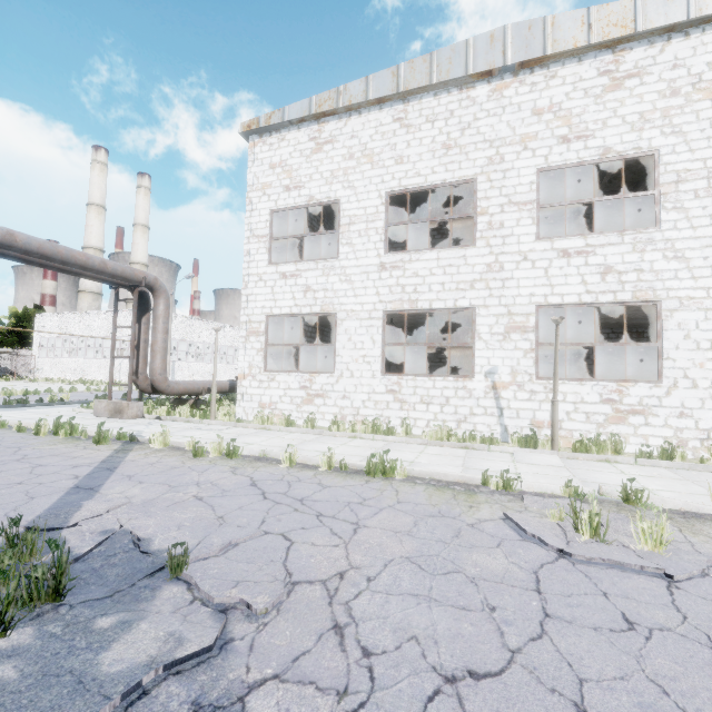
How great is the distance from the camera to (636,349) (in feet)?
55.4

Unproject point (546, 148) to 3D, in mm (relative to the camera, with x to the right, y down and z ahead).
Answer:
(5481, -5960, 10227)

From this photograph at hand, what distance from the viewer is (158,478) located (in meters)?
5.78

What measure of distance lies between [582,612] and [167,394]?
14.6 metres

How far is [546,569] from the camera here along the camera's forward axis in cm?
337

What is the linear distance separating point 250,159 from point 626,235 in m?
12.9

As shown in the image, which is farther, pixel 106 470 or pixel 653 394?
pixel 653 394

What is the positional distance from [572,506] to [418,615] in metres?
2.58

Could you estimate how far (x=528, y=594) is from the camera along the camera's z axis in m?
2.96

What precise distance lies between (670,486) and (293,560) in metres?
6.70

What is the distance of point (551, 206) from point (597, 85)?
3.46 m

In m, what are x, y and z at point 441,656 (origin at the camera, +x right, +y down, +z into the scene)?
(0.54, 1.92, 2.27)

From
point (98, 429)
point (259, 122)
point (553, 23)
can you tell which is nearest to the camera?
point (98, 429)

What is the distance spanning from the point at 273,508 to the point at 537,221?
1025 centimetres

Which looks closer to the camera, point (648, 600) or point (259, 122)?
point (648, 600)

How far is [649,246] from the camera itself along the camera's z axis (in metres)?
9.24

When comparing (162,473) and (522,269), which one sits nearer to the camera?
(162,473)

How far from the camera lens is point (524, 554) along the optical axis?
3633 mm

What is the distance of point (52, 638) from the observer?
2.31 m

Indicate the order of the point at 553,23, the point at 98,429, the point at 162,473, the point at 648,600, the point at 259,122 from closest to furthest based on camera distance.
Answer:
the point at 648,600 < the point at 162,473 < the point at 98,429 < the point at 553,23 < the point at 259,122

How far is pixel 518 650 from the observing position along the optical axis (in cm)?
234

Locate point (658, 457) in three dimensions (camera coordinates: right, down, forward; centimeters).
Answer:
(721, 243, 849)

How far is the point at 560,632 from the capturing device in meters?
2.52
